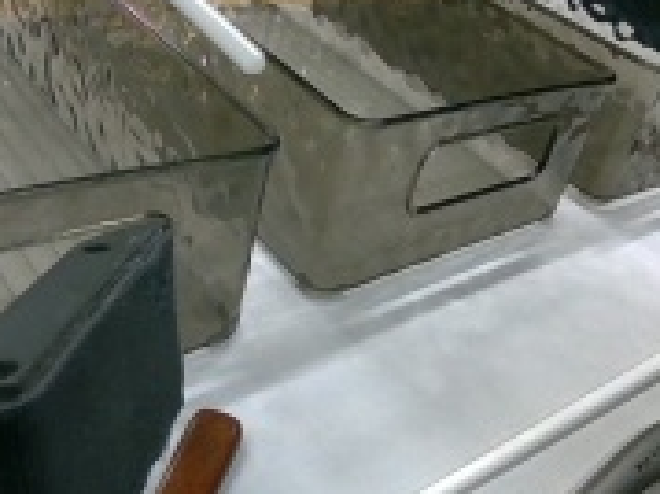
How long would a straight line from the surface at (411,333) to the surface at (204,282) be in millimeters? 86
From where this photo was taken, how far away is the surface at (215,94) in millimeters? 255
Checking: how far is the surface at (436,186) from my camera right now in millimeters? 376
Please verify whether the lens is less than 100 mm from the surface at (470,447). No
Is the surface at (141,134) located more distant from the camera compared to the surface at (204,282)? Yes
